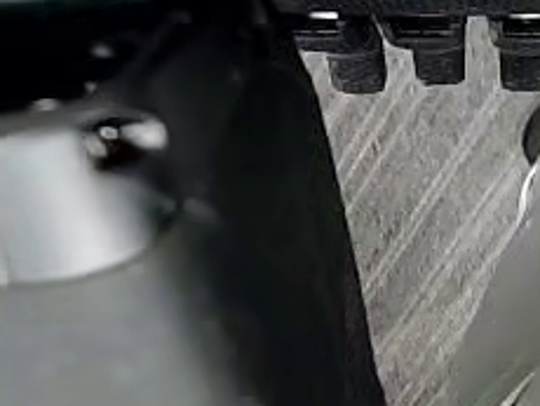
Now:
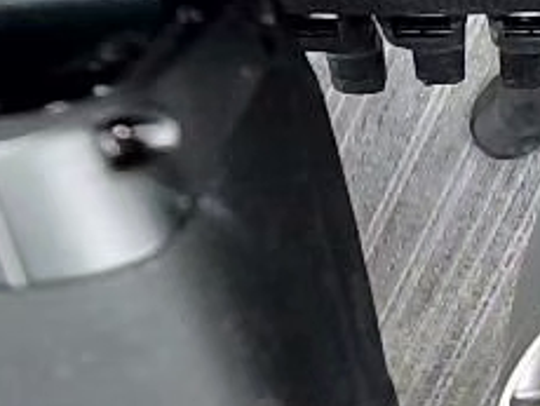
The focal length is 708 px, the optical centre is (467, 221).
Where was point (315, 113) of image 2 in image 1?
on the gripper
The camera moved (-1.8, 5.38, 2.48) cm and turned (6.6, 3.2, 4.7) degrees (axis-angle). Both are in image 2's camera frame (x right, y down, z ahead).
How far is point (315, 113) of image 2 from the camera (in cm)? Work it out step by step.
Match in image 1: it moves with the camera, so can't triangulate
Depth by eye: about 6.7 cm
